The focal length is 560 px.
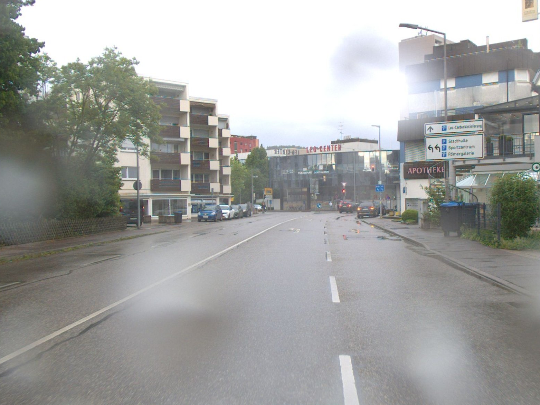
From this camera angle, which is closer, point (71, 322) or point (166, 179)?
point (71, 322)

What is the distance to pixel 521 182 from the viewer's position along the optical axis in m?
18.0

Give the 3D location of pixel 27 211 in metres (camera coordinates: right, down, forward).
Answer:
(-10.00, 0.36, 23.63)

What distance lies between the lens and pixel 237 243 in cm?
2099

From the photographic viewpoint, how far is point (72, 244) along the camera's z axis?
23.8 metres

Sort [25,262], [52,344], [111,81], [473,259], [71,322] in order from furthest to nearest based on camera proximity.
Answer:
[111,81]
[25,262]
[473,259]
[71,322]
[52,344]

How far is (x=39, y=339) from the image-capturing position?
653 cm

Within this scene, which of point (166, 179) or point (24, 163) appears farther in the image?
point (166, 179)

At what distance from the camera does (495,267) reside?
12466 mm

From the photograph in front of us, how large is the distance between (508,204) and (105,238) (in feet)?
62.0

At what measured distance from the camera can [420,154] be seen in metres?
23.3

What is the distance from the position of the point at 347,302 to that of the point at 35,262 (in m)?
12.2

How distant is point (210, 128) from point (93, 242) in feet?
170

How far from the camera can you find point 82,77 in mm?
26880

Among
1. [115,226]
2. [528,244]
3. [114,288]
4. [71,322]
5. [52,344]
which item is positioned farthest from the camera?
[115,226]

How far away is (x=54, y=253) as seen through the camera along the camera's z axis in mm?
20409

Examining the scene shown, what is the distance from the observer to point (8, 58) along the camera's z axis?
61.9ft

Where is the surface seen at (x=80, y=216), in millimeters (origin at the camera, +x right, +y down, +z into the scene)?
(-10091, 702, 30386)

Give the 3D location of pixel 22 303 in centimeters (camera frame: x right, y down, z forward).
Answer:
(-400, 155, 928)

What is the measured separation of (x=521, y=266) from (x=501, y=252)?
3.65m

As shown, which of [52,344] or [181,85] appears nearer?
[52,344]

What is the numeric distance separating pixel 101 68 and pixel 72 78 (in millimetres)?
1687

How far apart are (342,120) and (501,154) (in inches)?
354
